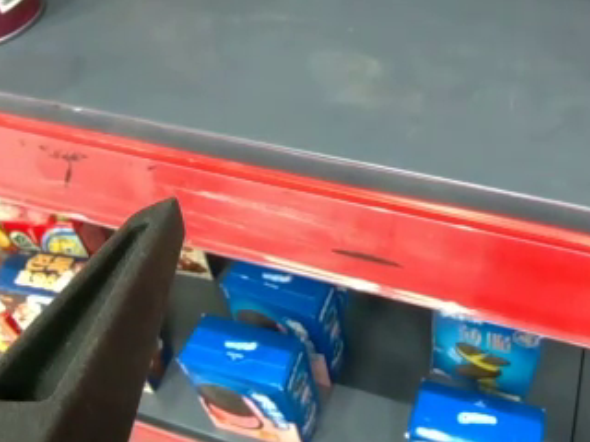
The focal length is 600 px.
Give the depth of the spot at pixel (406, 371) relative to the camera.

61.7 cm

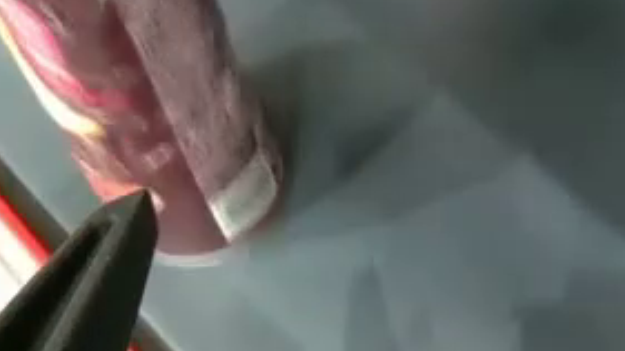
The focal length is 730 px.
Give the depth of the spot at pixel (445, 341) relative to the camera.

25.0 cm

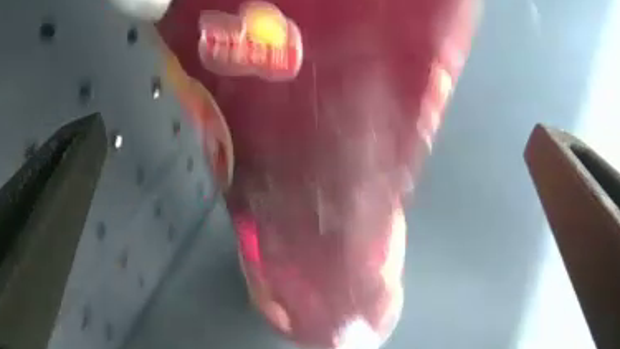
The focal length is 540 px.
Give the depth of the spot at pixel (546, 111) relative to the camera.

30.6 cm

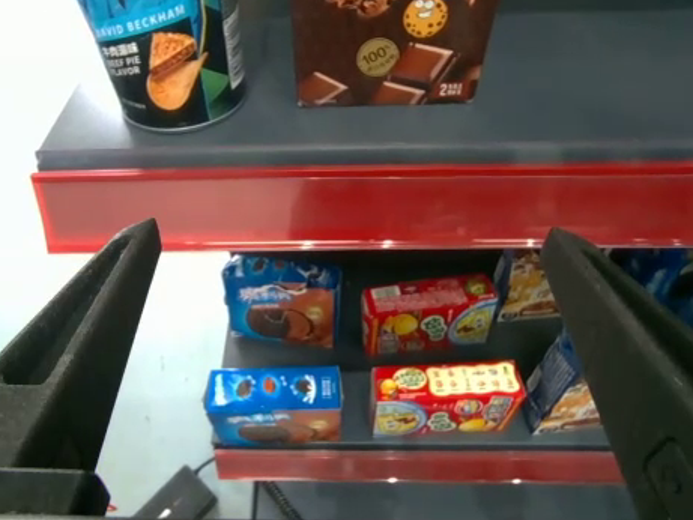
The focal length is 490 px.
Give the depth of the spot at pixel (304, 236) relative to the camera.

24.1 cm

